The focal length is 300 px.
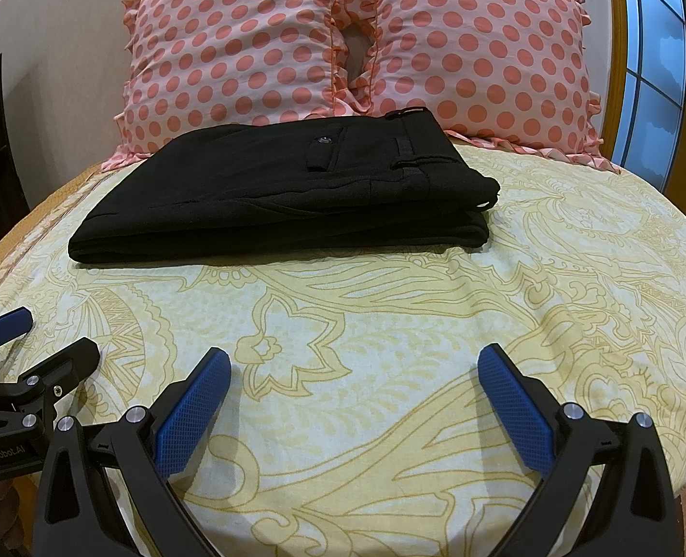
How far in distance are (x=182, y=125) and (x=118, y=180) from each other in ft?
0.447

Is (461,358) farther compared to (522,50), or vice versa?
(522,50)

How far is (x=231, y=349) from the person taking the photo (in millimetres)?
126

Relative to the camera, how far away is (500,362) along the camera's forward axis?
3.58 inches

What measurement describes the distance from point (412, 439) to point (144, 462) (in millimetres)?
85

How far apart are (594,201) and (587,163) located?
18.5 centimetres

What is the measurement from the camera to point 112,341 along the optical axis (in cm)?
12.8

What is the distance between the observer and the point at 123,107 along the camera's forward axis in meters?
0.475

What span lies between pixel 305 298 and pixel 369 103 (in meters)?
0.379

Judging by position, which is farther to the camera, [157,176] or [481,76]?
[481,76]

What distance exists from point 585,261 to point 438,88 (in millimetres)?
305

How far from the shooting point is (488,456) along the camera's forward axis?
0.083 metres

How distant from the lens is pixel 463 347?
12.0 cm

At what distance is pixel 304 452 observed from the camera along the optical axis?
3.57 inches

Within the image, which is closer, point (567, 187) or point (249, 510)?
point (249, 510)

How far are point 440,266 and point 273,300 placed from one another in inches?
3.65

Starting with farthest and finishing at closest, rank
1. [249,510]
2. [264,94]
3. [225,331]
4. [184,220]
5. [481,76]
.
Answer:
1. [264,94]
2. [481,76]
3. [184,220]
4. [225,331]
5. [249,510]

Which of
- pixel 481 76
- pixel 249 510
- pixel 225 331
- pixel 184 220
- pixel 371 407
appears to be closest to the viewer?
pixel 249 510

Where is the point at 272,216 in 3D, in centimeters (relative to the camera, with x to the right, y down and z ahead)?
(-3.8, -3.3, 15.7)

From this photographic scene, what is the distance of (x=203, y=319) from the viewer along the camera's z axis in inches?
5.54

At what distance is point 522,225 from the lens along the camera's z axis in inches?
7.31

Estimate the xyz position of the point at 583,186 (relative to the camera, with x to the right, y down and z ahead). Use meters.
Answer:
(0.280, -0.106, 0.252)

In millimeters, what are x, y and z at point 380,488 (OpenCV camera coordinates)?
(12, 69, 79)
